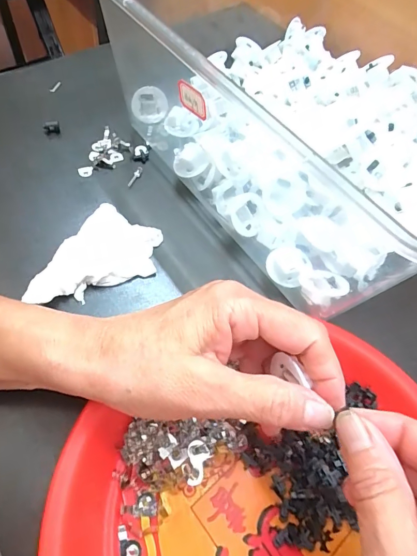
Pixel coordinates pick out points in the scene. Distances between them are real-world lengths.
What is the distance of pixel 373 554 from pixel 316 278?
0.174 meters

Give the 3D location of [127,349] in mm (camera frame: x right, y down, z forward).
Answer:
(-38, 32, 176)

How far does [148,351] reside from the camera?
0.175m

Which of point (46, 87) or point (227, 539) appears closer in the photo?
point (227, 539)

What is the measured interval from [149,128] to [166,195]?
78 mm

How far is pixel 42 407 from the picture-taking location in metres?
0.242

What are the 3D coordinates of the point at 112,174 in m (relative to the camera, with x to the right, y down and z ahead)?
(-0.089, -0.096, 0.339)

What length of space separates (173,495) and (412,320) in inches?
11.77

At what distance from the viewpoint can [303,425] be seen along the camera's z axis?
6.99 inches

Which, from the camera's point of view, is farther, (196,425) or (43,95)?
(43,95)

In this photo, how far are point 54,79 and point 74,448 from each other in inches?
14.28

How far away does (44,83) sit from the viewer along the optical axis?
14.87 inches

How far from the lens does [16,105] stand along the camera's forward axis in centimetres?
36.2

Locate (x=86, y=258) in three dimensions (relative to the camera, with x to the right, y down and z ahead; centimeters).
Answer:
(-9.1, -1.5, 27.5)

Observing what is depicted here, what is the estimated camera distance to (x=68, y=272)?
0.267m

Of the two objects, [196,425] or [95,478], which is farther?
[196,425]

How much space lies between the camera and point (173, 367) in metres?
0.171

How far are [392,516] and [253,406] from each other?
5.8cm

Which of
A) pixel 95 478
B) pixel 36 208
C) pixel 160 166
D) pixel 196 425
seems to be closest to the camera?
pixel 95 478

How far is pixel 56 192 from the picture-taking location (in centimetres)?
32.2

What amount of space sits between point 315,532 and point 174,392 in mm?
128

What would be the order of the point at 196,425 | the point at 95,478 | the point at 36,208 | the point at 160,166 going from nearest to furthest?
the point at 95,478 → the point at 196,425 → the point at 36,208 → the point at 160,166

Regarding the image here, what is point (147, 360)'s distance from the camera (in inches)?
6.82
